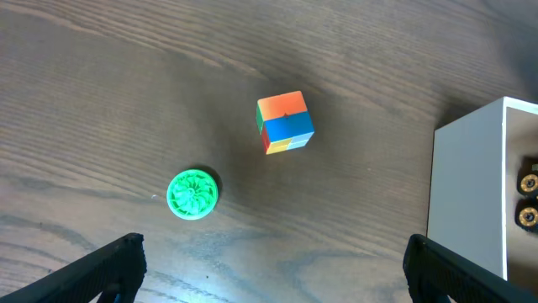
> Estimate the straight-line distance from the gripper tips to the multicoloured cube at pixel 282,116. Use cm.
20.4
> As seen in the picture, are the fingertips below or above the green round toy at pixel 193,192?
below
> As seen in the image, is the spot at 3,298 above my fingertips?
no
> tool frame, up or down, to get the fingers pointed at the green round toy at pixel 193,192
down
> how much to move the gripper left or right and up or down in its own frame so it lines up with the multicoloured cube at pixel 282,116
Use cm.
right by 1.2 and down by 2.1
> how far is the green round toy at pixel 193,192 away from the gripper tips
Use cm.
20.1
